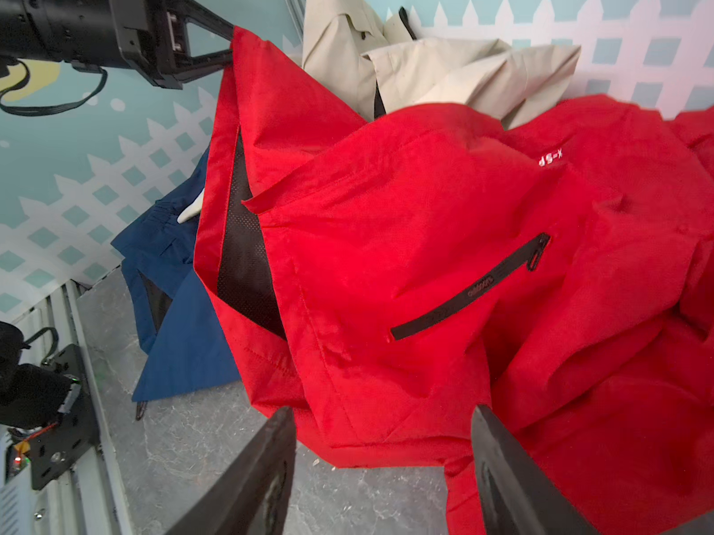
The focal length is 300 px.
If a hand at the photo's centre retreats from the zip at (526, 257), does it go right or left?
left

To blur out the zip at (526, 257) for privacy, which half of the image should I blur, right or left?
right

